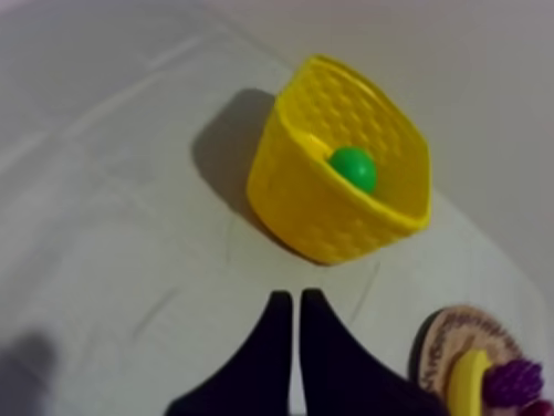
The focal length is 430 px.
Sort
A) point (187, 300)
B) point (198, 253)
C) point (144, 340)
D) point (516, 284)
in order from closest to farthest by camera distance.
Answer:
1. point (144, 340)
2. point (187, 300)
3. point (198, 253)
4. point (516, 284)

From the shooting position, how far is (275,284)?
1.330ft

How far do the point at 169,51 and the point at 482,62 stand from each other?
1.542 ft

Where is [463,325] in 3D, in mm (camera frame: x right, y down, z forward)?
(250, 158, 519)

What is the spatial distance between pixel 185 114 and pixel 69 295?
268 millimetres

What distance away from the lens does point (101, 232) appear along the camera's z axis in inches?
13.07

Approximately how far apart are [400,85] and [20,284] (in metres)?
0.60

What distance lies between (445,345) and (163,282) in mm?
343

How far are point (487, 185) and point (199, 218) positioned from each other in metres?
0.53

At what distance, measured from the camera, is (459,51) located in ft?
1.94

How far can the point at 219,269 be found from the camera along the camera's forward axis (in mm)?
378

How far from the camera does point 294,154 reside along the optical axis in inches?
14.28

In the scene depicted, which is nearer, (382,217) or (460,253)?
(382,217)

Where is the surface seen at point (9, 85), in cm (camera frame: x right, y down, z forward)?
(-27.4, -12.4, 36.1)

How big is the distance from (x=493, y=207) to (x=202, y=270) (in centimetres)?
57.2

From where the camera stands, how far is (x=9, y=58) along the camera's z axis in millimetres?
381

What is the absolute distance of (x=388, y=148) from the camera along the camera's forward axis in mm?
556

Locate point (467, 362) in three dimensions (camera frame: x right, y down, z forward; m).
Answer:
(0.223, 0.182, 0.445)

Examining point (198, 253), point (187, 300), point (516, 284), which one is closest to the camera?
point (187, 300)

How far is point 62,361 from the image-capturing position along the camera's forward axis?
0.25 metres

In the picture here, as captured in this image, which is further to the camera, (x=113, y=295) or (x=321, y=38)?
(x=321, y=38)

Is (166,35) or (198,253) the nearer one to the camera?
(198,253)

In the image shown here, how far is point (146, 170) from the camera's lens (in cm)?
40.0
